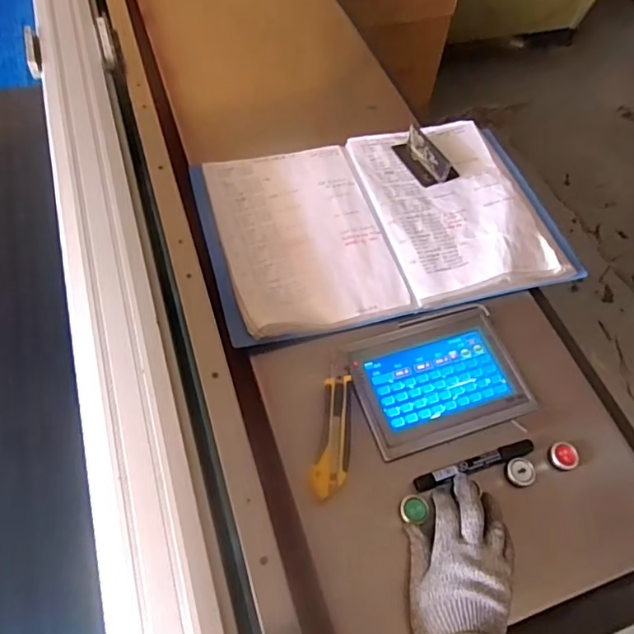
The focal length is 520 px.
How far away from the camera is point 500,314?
2.143 feet

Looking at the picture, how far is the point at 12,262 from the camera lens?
2.130 ft

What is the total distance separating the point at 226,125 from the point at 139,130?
0.597ft

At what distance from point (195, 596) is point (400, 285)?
16.30 inches

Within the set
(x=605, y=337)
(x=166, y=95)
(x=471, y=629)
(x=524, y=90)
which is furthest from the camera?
(x=524, y=90)

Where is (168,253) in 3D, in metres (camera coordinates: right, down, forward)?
(-0.164, -0.071, 0.576)

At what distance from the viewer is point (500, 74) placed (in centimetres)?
220.1

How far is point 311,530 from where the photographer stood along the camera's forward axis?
53.2 cm

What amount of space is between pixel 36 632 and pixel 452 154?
0.767m

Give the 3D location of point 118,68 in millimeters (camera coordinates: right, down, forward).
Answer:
(-279, -350, 735)

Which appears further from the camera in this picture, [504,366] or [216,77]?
[216,77]

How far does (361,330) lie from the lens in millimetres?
630

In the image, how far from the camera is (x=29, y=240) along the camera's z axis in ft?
2.196

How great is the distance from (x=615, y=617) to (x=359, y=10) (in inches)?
66.06

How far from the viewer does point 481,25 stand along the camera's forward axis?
204.5 cm

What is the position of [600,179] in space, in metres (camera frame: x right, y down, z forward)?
(0.993, -0.483, 1.824)

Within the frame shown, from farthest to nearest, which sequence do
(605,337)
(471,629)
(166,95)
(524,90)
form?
(524,90)
(605,337)
(166,95)
(471,629)

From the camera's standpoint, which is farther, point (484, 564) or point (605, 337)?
point (605, 337)

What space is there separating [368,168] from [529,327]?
31.9 centimetres

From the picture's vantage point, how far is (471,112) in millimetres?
2101

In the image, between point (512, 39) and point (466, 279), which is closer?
point (466, 279)

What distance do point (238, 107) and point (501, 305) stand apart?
0.520 metres

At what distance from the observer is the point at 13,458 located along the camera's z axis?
0.529 metres
